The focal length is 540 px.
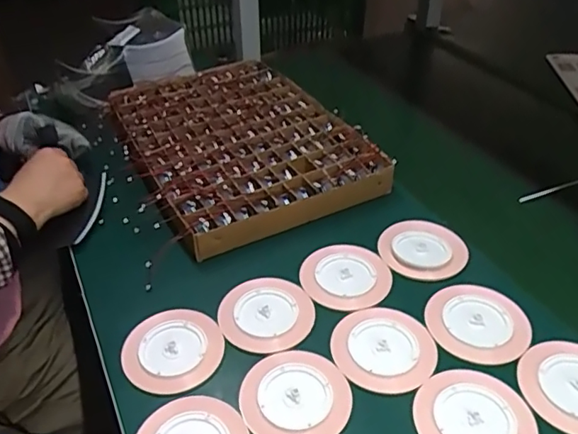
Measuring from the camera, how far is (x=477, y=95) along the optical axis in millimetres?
1374

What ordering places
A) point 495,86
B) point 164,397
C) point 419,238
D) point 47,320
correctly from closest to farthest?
point 164,397 < point 419,238 < point 47,320 < point 495,86

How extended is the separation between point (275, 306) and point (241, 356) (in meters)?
0.069

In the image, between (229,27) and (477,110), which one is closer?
(477,110)

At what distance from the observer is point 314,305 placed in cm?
58.6

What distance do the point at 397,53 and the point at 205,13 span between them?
1.927 feet

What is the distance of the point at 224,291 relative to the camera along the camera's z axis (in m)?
0.604

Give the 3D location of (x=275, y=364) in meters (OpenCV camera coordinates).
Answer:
(-0.013, 0.145, 0.529)

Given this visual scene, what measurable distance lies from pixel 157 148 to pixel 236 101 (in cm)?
17.5

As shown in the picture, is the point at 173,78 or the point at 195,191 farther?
the point at 173,78

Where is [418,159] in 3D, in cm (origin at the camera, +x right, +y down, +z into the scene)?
(33.9, -14.9, 144.0)

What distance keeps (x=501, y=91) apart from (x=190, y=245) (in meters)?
1.023

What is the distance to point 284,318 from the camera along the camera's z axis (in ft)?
1.881

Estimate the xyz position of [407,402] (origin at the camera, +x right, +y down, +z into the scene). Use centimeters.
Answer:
(10.8, 16.9, 49.7)

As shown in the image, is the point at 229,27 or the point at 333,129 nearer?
the point at 333,129

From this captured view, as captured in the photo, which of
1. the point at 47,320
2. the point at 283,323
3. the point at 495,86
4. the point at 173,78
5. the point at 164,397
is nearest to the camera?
the point at 164,397

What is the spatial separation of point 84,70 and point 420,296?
698 mm

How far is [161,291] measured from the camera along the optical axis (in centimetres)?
60.8

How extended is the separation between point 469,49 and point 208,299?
1.005 metres

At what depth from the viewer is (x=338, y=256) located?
647mm

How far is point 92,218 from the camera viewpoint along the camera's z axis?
69.7 cm

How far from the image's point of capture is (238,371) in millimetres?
524

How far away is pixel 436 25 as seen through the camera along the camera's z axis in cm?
124.8
